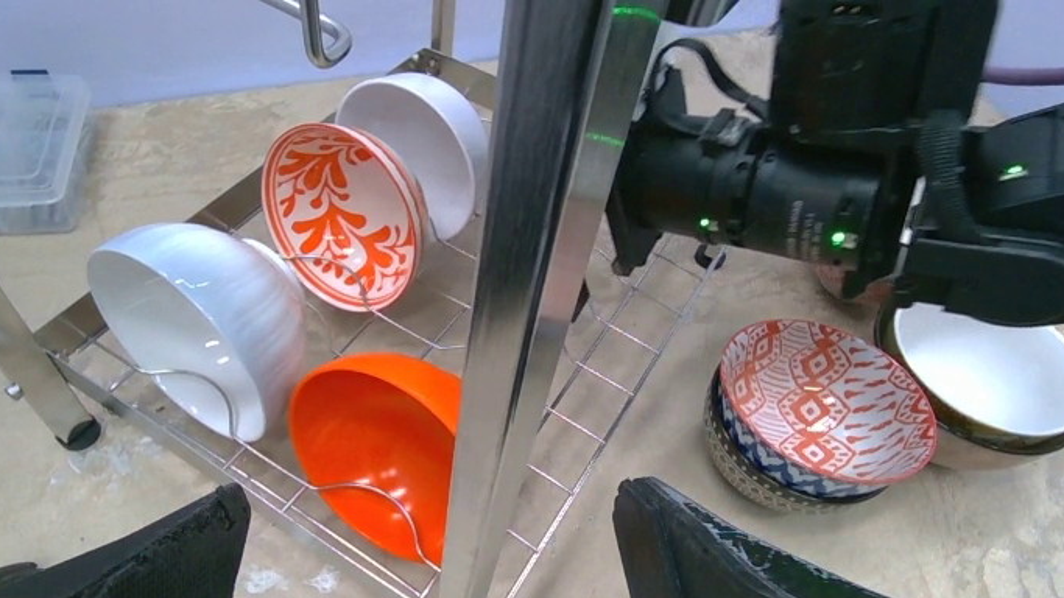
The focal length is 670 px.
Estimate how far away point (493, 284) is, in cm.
13.2
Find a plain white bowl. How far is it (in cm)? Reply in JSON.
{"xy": [195, 291], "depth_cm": 28.6}
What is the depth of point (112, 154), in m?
0.536
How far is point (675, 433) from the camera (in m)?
0.439
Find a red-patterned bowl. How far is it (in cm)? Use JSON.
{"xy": [829, 405], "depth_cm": 41.2}
